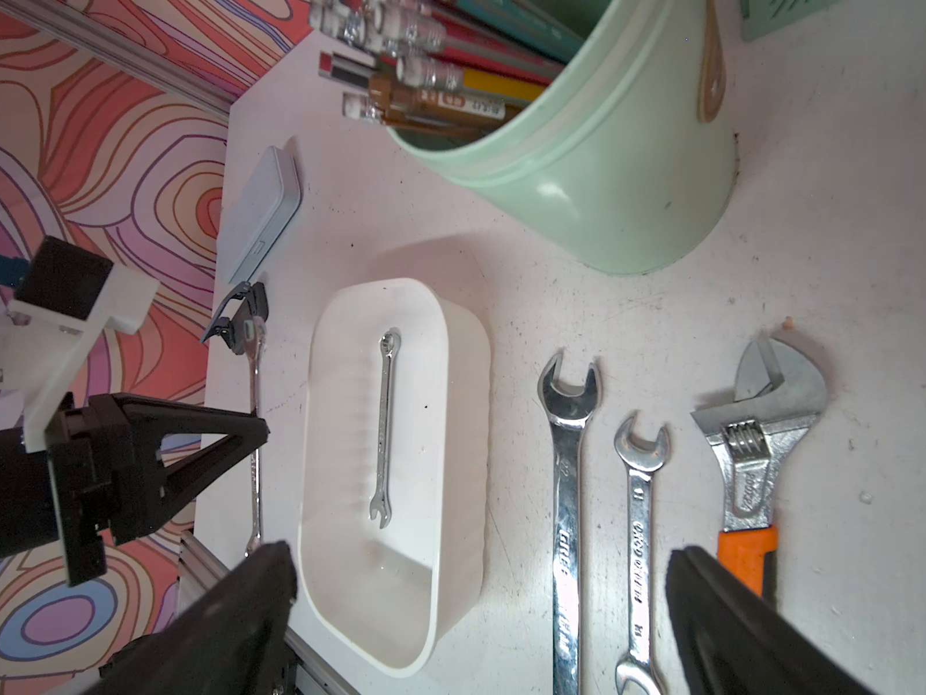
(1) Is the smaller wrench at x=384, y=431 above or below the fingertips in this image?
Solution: Above.
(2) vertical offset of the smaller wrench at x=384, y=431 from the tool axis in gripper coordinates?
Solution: Down 5.5 inches.
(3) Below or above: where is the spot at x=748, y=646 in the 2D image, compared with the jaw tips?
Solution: Below.
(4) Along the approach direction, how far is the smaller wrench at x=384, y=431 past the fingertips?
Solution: About 9.1 inches.
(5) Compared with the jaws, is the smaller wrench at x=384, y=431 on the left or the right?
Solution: Left.
